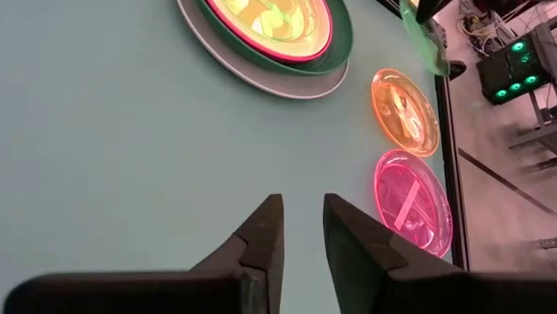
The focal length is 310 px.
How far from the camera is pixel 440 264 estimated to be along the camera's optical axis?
6.4 cm

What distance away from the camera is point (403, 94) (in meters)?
0.53

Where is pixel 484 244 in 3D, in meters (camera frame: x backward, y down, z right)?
(-2.114, 0.588, 1.388)

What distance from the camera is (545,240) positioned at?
2650 mm

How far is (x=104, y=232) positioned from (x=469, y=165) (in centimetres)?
271.2

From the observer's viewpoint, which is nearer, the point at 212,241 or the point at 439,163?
the point at 212,241

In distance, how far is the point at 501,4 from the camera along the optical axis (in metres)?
3.72

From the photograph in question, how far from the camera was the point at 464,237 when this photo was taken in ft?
1.53

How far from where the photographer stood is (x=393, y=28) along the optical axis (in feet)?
2.05

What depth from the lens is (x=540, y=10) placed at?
11.609 feet

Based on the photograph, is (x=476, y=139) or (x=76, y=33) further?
(x=476, y=139)

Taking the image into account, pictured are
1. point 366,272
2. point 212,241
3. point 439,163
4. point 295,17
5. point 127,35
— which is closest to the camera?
point 366,272

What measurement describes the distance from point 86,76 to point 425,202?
0.44 metres

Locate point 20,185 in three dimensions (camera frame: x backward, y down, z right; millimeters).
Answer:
(-212, 20, -181)

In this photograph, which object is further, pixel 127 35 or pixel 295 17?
pixel 295 17

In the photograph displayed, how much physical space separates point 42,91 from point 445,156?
1.856ft

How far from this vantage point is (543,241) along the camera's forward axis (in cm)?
261.0

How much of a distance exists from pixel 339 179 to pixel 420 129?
0.22 meters

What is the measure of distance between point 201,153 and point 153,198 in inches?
2.48

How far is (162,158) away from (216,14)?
17.6cm

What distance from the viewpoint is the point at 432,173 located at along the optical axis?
483mm

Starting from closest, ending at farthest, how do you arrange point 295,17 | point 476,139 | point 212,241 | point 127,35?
point 212,241 < point 127,35 < point 295,17 < point 476,139

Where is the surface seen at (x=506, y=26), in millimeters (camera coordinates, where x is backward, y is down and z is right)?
(-3661, -1493, 2616)
